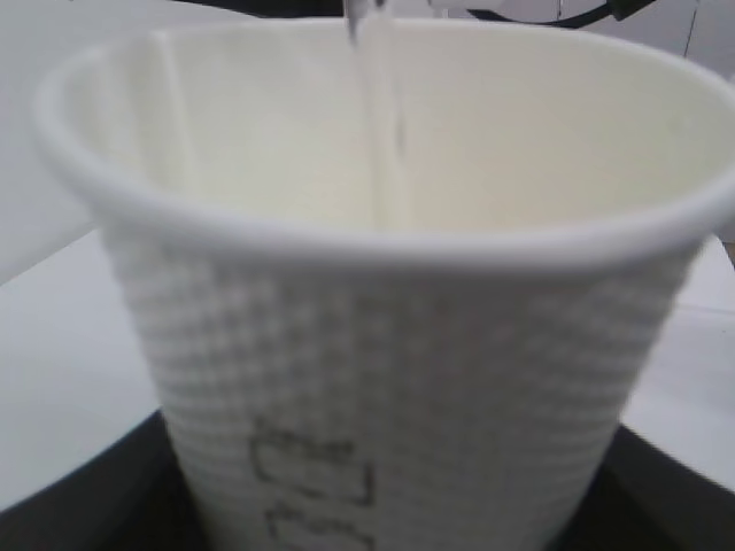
The estimated depth of pixel column 41, row 250 from the camera is 52.8 cm.
From the lens, pixel column 687, row 296 is about 46.7 cm away.
The image puts pixel column 657, row 480 at a depth of 6.6 cm.
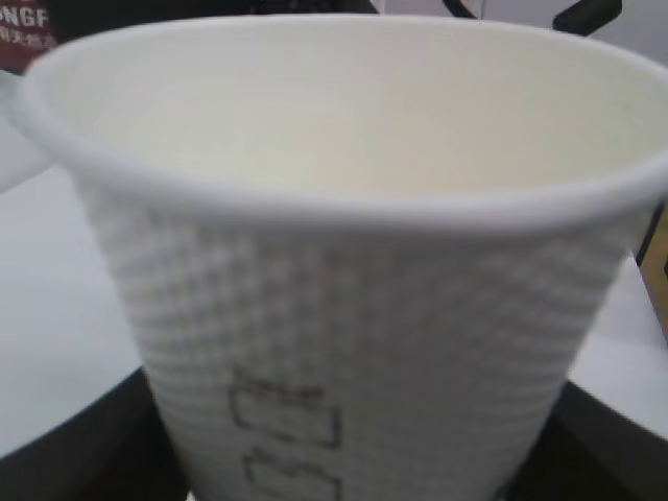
The estimated depth of pixel column 544, row 444 from the camera is 7.5 cm.
From the lens, pixel column 87, row 266 is about 39.7 cm away.
The image puts pixel column 638, row 305 at a depth of 36.3 cm.
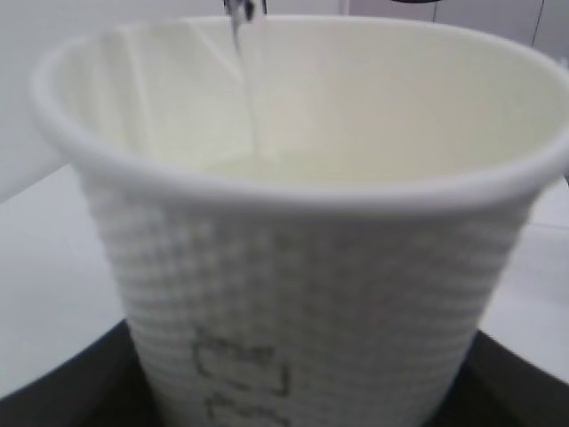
The estimated depth of pixel column 14, row 266 from the camera is 38.8 cm.
From the lens, pixel column 21, row 337 is about 31.9 cm away.
The image puts pixel column 51, row 38 at a depth of 49.9 cm.
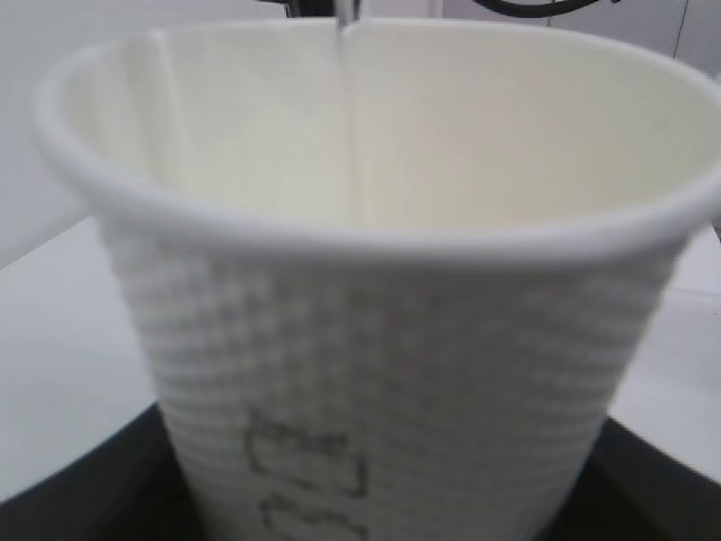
The estimated depth of pixel column 21, row 379 from the camera is 36.1 cm.
From the lens, pixel column 50, row 318 is about 41.8 cm away.
The image puts pixel column 39, row 299 at a depth of 44.1 cm.
